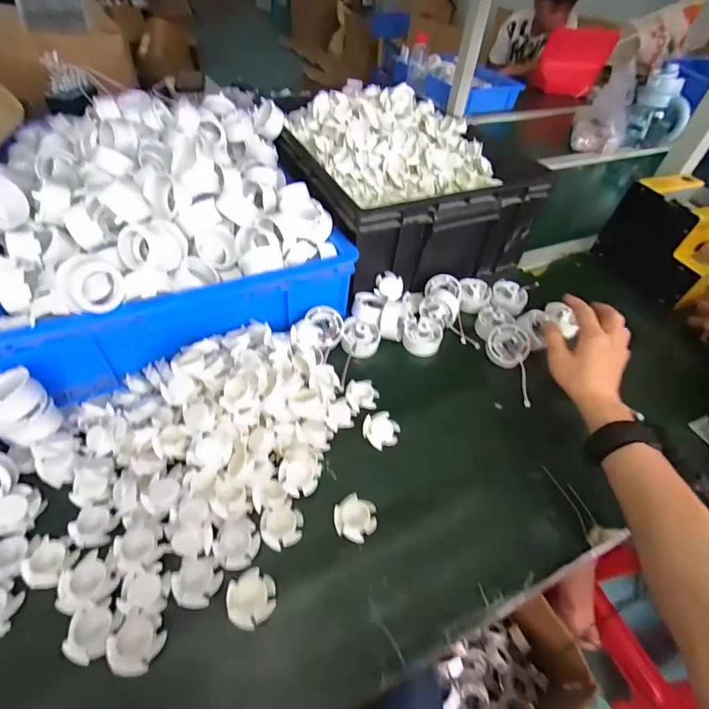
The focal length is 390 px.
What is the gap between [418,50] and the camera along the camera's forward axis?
1129 millimetres

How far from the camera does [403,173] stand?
65.2 centimetres

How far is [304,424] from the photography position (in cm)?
44.4

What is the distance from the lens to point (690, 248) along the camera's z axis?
0.612 metres

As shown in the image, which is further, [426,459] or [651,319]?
[651,319]

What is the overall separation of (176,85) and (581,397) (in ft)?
4.141

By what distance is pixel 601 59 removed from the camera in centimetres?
140.5

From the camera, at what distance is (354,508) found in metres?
0.394

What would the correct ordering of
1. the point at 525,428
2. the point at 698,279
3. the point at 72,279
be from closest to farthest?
the point at 72,279 < the point at 525,428 < the point at 698,279

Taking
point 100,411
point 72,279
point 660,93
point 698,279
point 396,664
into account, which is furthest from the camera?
point 660,93

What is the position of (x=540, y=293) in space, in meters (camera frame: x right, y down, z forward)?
(0.350, -0.116, 0.738)

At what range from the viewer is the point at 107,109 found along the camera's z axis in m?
0.563

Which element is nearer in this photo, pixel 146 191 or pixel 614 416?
pixel 614 416

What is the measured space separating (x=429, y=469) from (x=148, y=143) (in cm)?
57.7

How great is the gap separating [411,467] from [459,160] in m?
0.520

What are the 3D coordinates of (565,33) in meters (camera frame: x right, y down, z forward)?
(0.761, -1.156, 1.411)

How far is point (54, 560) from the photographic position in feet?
1.133

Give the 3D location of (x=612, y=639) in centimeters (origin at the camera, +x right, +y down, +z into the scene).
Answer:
(56.8, 62.7, 86.0)

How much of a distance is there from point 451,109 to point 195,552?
1304 millimetres

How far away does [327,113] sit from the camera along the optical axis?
63.6 centimetres

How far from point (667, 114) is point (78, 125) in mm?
1399

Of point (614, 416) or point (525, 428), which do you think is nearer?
point (614, 416)

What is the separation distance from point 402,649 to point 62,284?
1.479ft
